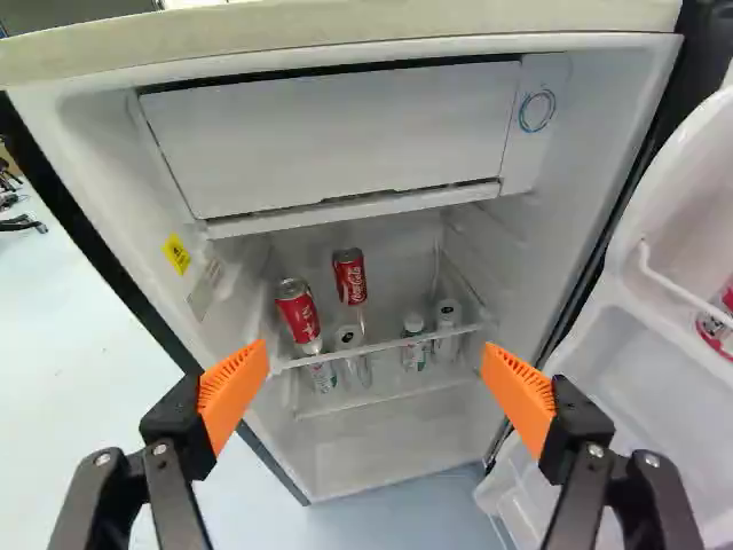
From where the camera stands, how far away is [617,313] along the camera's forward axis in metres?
0.224

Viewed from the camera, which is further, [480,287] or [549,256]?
[480,287]

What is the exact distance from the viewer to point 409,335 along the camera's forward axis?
546 millimetres

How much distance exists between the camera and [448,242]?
24.56 inches

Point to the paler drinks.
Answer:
(416,348)

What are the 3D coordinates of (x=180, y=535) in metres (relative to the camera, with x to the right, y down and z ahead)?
(-0.057, 0.071, 0.075)

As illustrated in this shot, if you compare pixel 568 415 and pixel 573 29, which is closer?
pixel 568 415

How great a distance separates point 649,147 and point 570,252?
112 mm

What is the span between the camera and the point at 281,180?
265mm

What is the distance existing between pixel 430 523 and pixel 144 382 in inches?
33.51

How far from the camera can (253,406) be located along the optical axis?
36.5 centimetres

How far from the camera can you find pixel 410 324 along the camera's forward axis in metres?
0.542

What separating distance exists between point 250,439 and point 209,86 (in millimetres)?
422

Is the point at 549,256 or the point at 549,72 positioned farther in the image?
the point at 549,256

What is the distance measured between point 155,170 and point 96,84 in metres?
0.102

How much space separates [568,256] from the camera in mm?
301

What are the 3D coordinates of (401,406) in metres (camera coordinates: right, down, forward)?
(0.058, 0.307, 0.710)

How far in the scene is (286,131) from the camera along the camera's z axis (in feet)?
0.786
